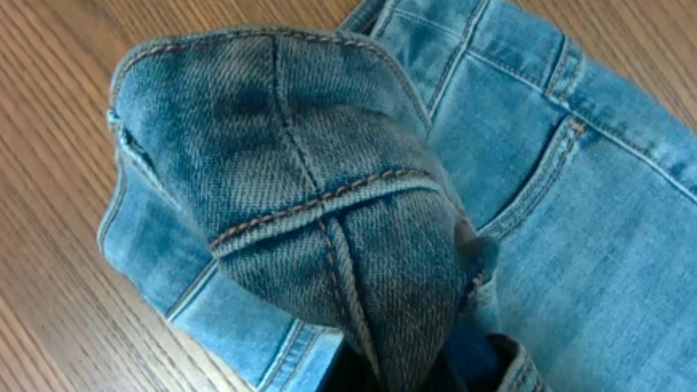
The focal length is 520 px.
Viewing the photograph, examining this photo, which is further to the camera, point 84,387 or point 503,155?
point 84,387

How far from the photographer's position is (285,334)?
0.791 feet

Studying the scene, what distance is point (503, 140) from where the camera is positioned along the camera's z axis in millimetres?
235

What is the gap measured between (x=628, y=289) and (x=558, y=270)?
0.035m

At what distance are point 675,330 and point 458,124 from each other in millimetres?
140

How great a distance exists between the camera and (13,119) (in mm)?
263

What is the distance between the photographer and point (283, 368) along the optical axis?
245mm

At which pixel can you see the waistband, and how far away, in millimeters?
(651, 130), 230 millimeters

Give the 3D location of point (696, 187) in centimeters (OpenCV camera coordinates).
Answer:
(16.3, -0.4, 23.0)

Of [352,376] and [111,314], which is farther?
[111,314]

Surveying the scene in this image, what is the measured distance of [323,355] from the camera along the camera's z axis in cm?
23.9

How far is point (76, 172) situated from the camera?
262 mm

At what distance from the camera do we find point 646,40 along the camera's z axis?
231 mm

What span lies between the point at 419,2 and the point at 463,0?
0.020 m

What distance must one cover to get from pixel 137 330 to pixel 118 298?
0.018m

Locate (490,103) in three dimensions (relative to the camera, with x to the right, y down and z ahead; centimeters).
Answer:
(6.6, -4.3, 23.5)

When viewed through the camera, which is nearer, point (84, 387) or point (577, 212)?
point (577, 212)

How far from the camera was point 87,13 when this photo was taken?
256 mm
